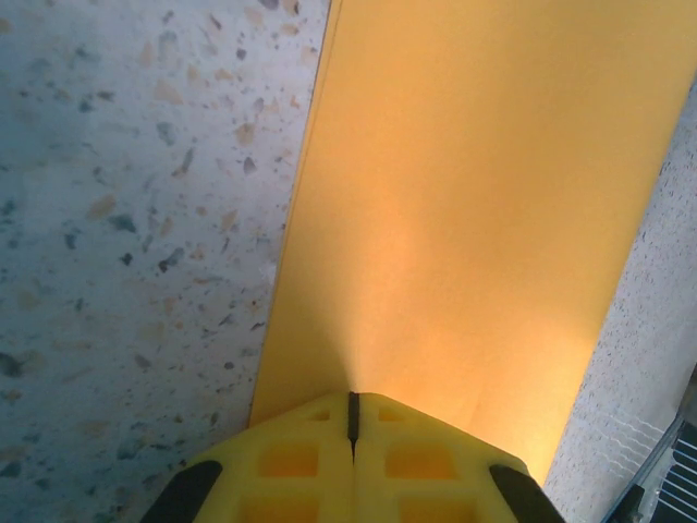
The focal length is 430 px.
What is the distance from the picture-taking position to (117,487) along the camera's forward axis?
0.064m

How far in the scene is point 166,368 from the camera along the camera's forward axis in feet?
0.210

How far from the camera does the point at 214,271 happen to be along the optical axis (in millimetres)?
64

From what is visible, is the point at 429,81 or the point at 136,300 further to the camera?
the point at 429,81

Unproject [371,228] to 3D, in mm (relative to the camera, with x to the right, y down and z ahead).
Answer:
(5, -6, 82)

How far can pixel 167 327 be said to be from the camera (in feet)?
0.204

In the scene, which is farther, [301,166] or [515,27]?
[515,27]

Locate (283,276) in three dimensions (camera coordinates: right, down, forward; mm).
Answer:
(-11, 3, 73)

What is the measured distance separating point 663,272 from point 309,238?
10.88 inches

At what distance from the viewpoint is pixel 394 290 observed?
0.092 m

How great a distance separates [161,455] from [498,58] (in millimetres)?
101

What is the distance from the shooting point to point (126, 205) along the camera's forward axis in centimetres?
5.4

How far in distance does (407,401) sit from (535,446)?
0.389 ft

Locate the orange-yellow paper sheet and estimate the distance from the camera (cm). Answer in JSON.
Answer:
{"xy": [468, 196], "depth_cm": 9.9}

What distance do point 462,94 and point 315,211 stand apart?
0.041 m

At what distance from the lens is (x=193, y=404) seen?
0.069 meters

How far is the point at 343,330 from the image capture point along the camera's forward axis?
8.6cm

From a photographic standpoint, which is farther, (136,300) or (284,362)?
(284,362)
